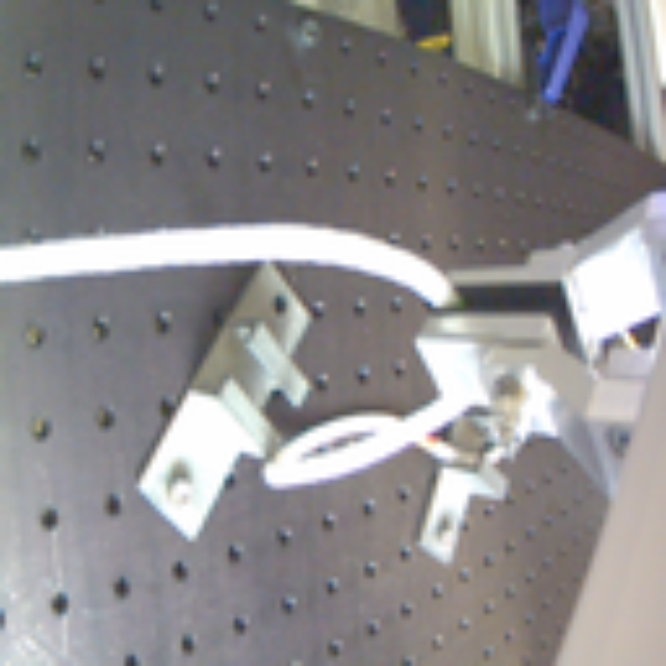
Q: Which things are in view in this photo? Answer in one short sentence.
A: A dark surface with rows of holes, white cables, metal brackets, a silvery metal assembly and a blue object in the background are in view.
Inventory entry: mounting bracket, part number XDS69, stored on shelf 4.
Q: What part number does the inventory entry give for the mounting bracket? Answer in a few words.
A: XDS69
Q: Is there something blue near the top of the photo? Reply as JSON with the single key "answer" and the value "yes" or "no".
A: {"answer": "yes"}
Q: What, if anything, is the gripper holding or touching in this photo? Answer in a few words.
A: Nothing that can be seen
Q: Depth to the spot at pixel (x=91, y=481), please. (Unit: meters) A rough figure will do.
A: Roughly 0.18 meters.
